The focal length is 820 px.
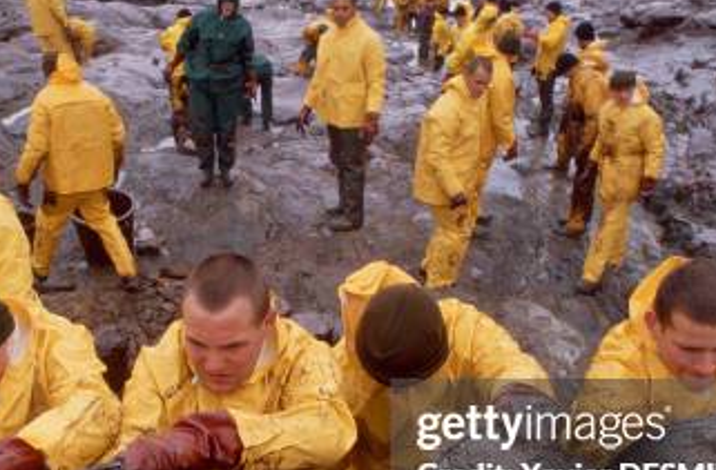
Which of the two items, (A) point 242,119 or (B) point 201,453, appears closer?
(B) point 201,453

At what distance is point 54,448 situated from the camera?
80.9 inches

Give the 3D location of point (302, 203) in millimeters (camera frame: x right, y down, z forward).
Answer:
(-566, -304, 8174)

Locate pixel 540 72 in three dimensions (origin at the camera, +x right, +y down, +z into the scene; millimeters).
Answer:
(2505, -2244, 11999)

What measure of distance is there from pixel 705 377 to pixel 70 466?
2022 mm

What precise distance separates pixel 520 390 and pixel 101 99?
4420mm

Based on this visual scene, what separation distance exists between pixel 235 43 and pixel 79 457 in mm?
5893

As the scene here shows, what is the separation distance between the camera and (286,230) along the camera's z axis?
768 cm

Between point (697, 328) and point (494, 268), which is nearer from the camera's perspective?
point (697, 328)

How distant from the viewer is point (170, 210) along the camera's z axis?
7778 mm

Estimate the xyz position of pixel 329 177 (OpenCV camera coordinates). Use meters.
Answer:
(-0.33, -0.62, 8.91)

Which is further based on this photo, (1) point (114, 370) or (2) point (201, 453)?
(1) point (114, 370)

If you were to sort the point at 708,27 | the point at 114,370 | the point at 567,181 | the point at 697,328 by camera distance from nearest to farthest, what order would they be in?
the point at 697,328 → the point at 114,370 → the point at 567,181 → the point at 708,27

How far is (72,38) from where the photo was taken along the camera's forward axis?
1129 cm

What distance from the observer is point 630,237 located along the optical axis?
8.46 m

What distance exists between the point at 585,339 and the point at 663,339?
3.81m

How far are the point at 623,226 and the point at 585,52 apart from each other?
2.80 m

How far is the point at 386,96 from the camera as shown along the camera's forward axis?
12473mm

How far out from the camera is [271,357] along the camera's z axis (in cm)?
250

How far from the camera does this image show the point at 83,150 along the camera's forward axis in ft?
18.9

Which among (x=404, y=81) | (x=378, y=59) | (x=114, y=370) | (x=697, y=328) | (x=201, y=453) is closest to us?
(x=201, y=453)

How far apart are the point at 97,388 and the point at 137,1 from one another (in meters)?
23.3

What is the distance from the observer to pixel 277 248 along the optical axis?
24.2 ft
